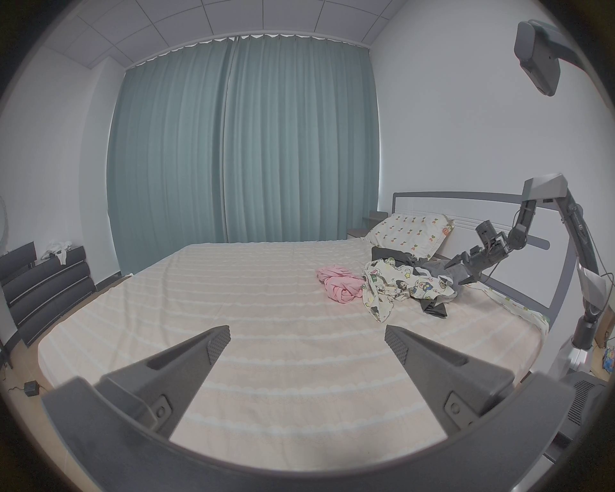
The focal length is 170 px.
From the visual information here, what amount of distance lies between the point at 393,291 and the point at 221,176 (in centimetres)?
167.7

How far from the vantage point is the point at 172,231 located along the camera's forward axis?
148.3 cm

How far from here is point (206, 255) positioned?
1.080m

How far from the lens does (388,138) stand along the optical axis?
1449mm

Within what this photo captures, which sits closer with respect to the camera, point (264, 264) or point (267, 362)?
point (267, 362)

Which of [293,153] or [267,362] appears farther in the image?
[293,153]

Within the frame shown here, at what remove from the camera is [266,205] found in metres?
1.601

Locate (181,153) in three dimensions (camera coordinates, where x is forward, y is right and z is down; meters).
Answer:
(1.303, -1.280, -0.944)

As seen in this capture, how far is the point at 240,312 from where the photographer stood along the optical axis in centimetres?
50.3

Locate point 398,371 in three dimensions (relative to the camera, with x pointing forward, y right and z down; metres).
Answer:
(0.282, 0.203, 0.278)

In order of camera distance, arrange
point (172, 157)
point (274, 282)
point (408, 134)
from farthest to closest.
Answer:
1. point (172, 157)
2. point (408, 134)
3. point (274, 282)

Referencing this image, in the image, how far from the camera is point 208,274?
0.784 meters

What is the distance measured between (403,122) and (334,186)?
92.9 centimetres

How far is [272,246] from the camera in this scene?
132.7 cm

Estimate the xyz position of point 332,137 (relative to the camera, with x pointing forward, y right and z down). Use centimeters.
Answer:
(152.0, 26.5, -112.0)

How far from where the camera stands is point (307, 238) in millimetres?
1755

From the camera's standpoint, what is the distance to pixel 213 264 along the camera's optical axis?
35.94 inches

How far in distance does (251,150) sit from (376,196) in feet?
4.697

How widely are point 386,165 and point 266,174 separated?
1.252 metres

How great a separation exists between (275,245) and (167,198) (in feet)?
4.293

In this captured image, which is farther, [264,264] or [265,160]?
[265,160]

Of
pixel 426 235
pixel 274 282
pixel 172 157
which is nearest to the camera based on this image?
pixel 274 282

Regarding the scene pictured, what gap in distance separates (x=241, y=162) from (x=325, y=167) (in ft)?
2.768
